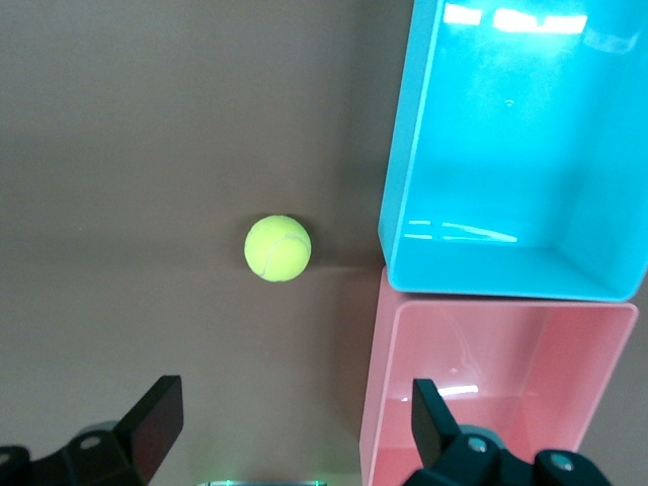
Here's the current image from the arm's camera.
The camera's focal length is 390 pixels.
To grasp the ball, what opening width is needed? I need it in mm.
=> Around 65 millimetres across.
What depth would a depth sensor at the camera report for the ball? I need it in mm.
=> The camera is 368 millimetres from the ball.
